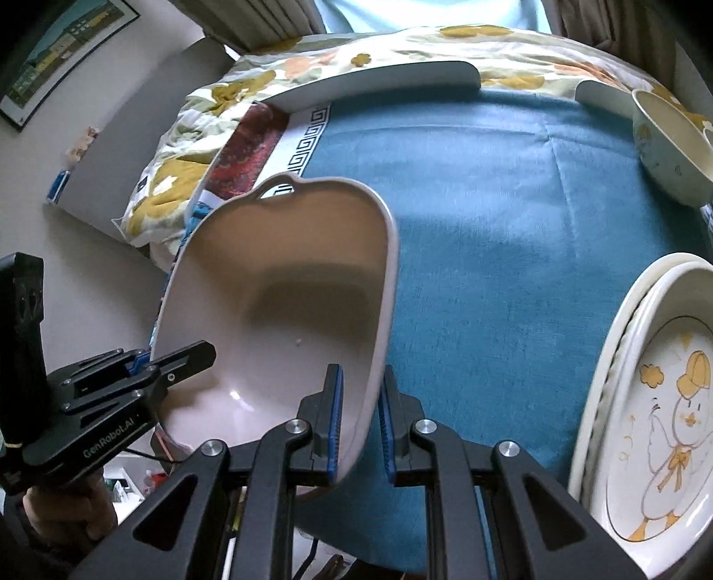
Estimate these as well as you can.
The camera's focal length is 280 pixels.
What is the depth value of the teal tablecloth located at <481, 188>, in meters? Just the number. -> 0.161
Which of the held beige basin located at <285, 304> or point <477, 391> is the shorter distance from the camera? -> point <477, 391>
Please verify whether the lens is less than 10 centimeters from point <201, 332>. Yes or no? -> no
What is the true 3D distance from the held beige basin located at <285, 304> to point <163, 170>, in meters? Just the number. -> 0.787
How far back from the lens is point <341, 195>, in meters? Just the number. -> 0.127
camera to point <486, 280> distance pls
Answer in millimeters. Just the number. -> 141
